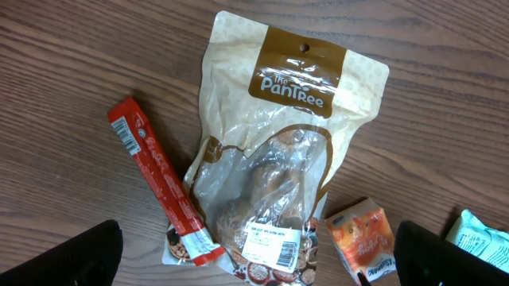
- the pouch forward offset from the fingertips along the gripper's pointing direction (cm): 11.6
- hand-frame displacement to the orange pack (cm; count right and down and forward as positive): [10.2, 12.3, 10.6]
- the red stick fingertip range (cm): 14.6
